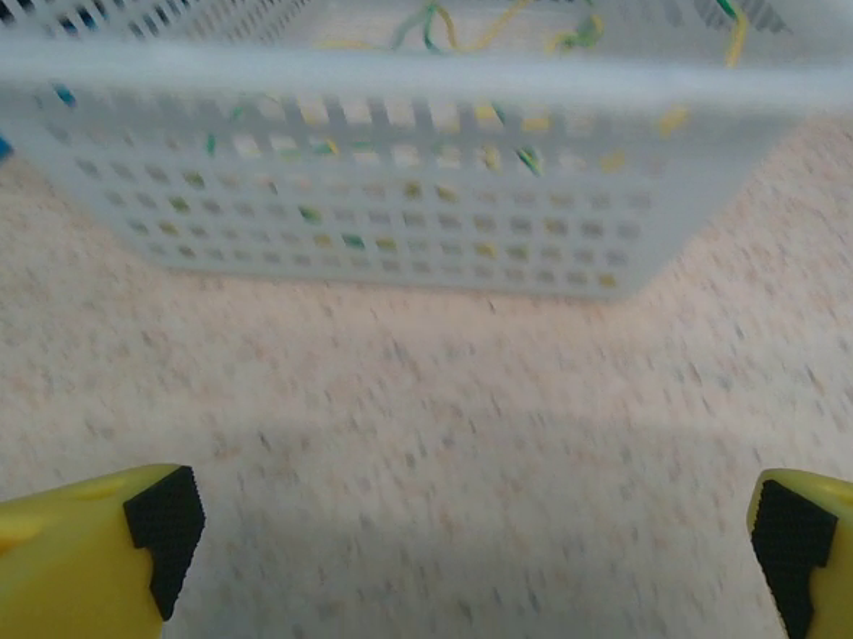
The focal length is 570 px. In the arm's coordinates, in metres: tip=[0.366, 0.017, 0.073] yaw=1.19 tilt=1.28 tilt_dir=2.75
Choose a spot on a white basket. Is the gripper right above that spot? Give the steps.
White basket: pixel (162, 132)
Going straight down, the gripper lands at: (462, 618)
Offset right in the picture: about -0.080 m
Offset up in the picture: about 0.087 m
Picture right, in the arm's axes = (cos(yaw), sin(yaw)) = (cos(1.19), sin(1.19)) = (0.372, 0.928)
Picture up, in the arm's axes = (-sin(yaw), cos(yaw)) = (-0.928, 0.372)
Move = offset right * picture right + offset up * picture up = -0.080 * (0.372, 0.928) + 0.087 * (-0.928, 0.372) = (-0.110, -0.042) m
Target = tip + move = (0.366, 0.017) + (-0.110, -0.042) = (0.256, -0.025) m
Distance to move = sqrt((-0.110)^2 + (-0.042)^2) = 0.118 m
Lined up (within 0.02 m)? 0.118 >= 0.02, so no
